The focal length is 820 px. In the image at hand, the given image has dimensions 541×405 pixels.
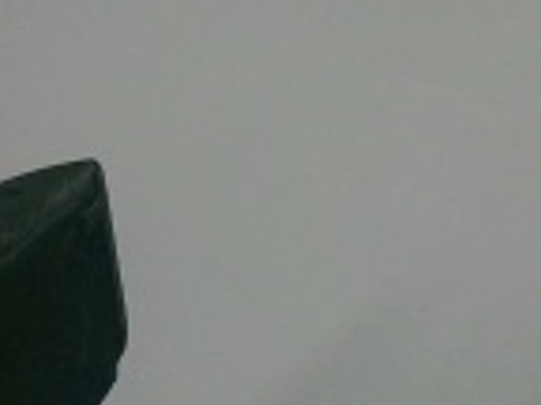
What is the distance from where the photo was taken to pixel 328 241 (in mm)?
221

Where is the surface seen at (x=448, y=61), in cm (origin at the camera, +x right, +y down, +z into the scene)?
(5.9, -4.7, 26.5)

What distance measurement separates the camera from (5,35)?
356 millimetres

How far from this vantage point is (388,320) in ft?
0.643

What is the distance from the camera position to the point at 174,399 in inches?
7.80

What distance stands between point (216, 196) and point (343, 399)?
0.277 feet

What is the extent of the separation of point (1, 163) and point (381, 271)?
0.471 ft

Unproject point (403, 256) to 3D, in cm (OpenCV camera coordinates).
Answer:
(3.5, 1.4, 20.9)

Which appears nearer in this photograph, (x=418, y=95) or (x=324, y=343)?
(x=324, y=343)

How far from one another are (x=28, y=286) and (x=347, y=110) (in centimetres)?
18.8

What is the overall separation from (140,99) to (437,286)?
0.462 feet

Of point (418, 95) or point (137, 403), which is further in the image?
point (418, 95)

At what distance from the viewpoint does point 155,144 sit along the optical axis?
0.275 meters

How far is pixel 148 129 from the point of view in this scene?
11.09 inches

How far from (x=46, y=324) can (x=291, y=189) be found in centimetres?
15.9

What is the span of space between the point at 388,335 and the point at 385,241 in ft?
0.102

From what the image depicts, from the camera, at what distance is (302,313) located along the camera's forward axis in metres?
0.206

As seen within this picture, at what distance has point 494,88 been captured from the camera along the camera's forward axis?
0.248m

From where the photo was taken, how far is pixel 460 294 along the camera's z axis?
0.195 m

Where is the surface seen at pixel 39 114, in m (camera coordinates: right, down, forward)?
(-0.078, -0.030, 0.305)
